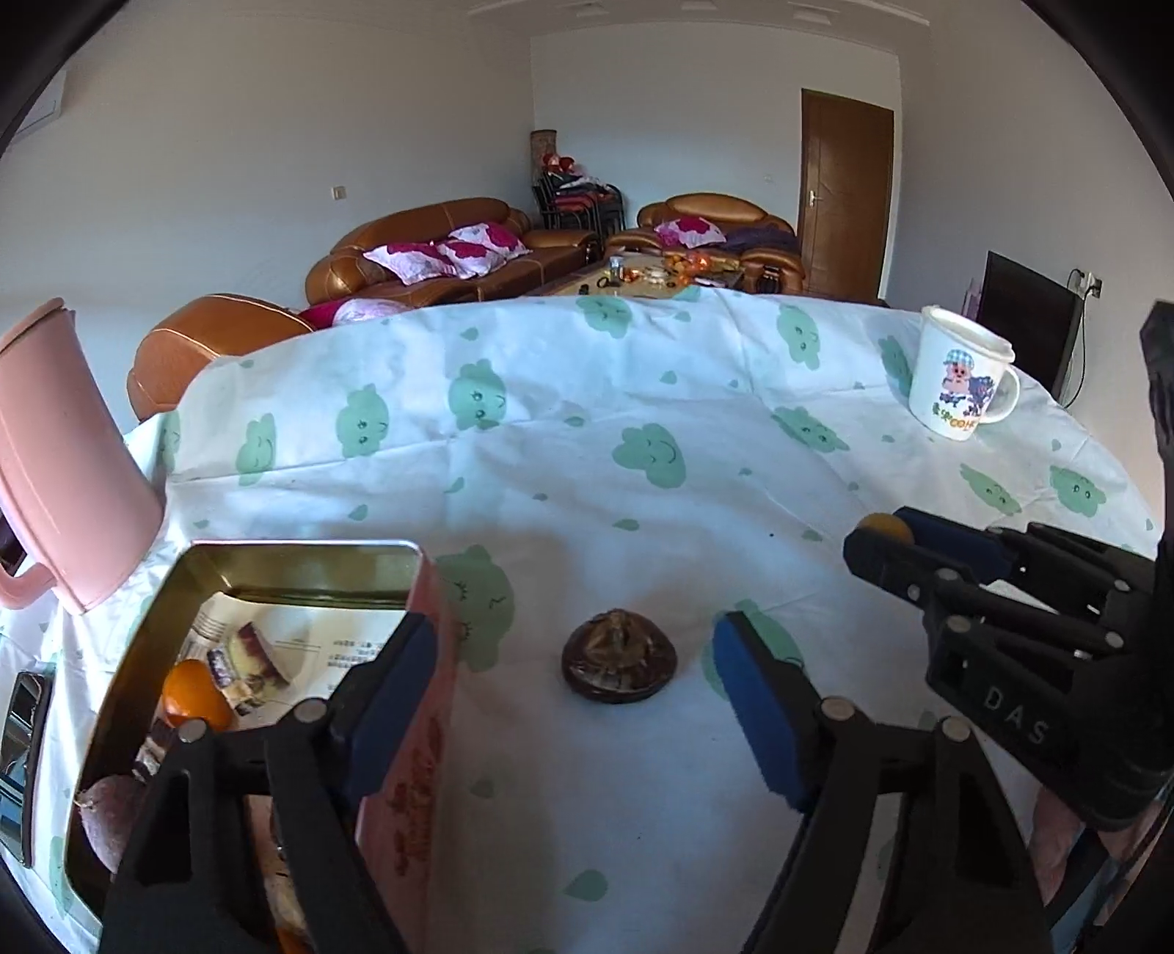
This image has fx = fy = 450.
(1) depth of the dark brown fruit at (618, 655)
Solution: Depth: 6.0 inches.
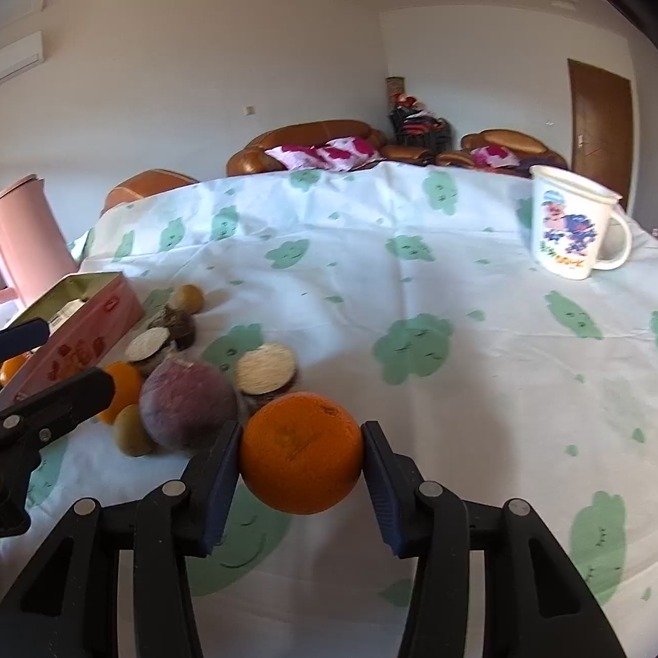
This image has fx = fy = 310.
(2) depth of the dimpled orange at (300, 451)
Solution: Depth: 3.7 inches.
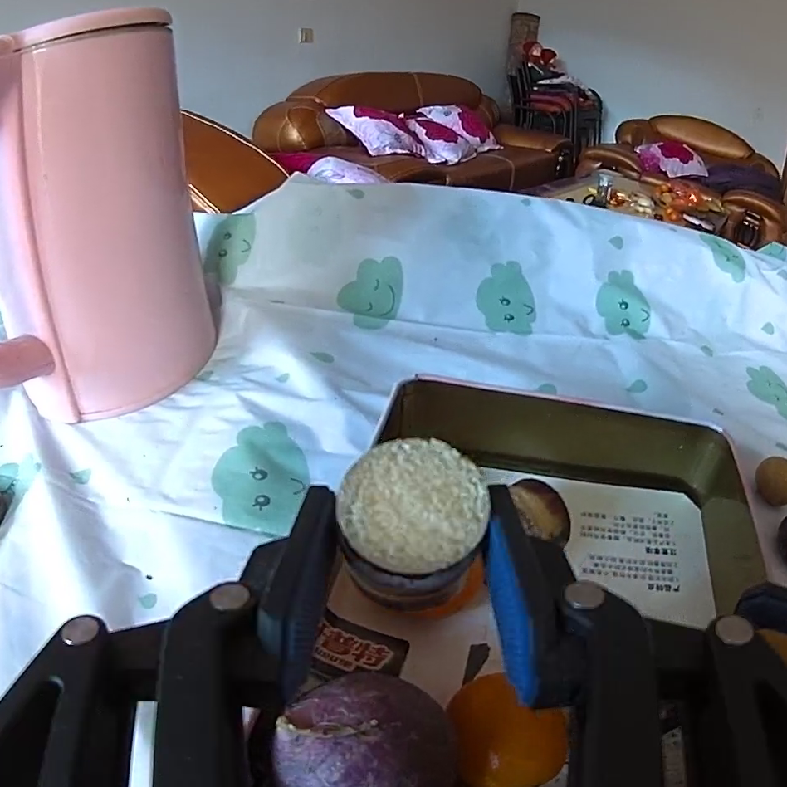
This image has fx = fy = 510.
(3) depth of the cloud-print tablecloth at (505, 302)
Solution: Depth: 14.2 inches.
